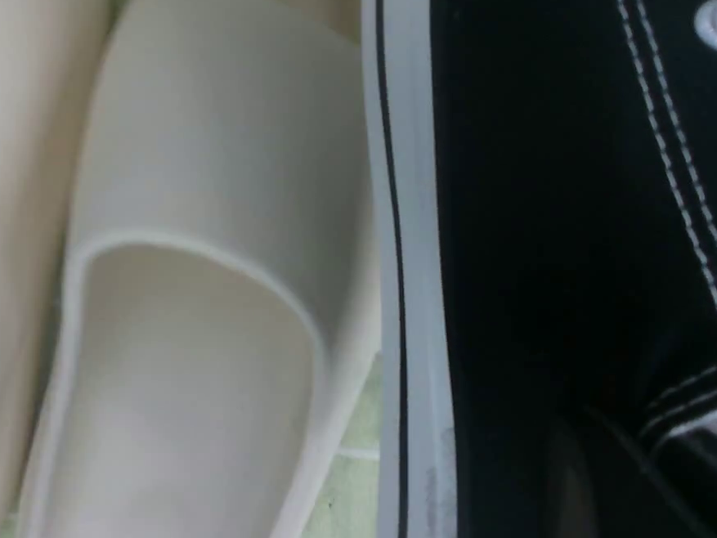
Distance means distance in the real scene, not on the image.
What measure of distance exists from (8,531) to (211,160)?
6.61 inches

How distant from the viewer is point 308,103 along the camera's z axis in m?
0.223

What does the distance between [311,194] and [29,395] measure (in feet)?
0.408

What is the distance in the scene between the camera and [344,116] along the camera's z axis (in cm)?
22.9

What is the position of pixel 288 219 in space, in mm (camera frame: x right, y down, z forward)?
(-20, -14, 211)

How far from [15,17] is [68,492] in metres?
0.156

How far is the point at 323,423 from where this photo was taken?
0.242 metres

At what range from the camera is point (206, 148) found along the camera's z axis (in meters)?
0.204

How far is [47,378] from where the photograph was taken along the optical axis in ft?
0.843

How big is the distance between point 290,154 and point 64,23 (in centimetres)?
8.7

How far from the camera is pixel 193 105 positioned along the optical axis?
0.208m

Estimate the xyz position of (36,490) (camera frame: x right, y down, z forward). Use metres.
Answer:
(-0.107, 0.074, 0.240)

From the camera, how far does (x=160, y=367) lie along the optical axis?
0.262 metres

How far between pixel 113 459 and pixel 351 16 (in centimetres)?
17.4

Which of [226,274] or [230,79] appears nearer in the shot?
[230,79]

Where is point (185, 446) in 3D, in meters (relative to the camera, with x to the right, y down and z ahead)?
(-0.062, 0.064, 0.264)

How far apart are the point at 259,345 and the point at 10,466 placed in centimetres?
9.6

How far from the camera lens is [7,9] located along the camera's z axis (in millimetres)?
221

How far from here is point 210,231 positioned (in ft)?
0.645

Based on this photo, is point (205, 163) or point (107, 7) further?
point (107, 7)

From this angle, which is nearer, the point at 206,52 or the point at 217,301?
the point at 206,52
